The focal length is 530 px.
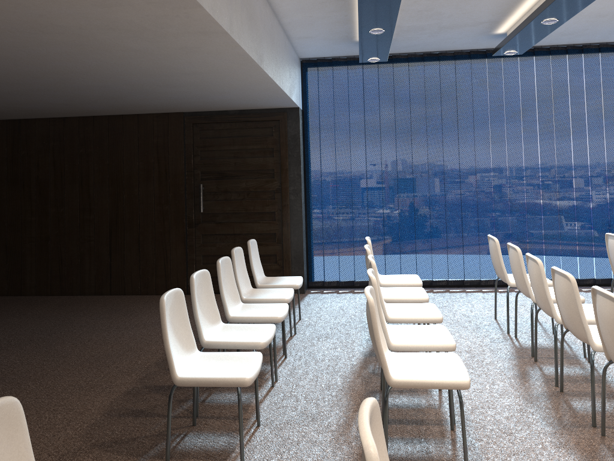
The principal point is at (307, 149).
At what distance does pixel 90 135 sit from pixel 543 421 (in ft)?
20.6

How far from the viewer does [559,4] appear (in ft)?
14.4

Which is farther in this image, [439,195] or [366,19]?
[439,195]

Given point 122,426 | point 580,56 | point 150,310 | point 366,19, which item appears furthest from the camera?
point 580,56

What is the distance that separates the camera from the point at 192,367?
3.10 metres

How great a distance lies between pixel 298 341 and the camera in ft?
16.2

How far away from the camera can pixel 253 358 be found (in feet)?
10.4

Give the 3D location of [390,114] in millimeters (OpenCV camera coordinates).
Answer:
(1123, -464, 7108)

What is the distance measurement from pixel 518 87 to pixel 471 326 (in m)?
3.31

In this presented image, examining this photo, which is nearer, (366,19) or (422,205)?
(366,19)

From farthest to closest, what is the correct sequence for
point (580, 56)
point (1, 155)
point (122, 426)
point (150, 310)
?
1. point (1, 155)
2. point (580, 56)
3. point (150, 310)
4. point (122, 426)

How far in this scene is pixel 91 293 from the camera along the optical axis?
7.17 meters

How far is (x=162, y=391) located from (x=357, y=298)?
319 centimetres

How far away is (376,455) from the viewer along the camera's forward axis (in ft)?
4.28

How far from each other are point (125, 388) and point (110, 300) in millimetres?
3145

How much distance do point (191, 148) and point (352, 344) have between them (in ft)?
11.6

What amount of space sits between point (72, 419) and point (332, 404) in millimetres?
1721

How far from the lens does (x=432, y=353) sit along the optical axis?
3.15 metres

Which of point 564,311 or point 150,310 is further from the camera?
point 150,310

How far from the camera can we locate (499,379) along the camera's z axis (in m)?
3.91

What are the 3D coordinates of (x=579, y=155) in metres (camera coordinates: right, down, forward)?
(3.54, 0.08, 6.82)

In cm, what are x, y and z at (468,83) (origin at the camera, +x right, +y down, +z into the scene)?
(216, -88, 702)

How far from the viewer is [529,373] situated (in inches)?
158
